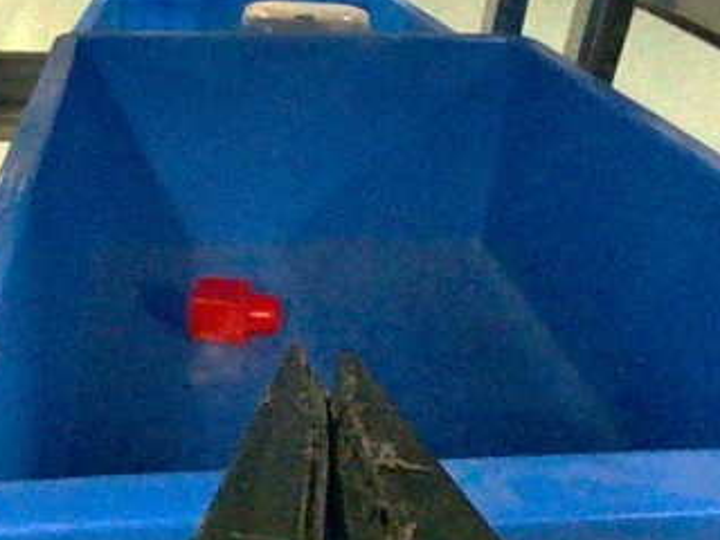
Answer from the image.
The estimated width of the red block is 4 cm.
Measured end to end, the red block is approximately 6 cm.
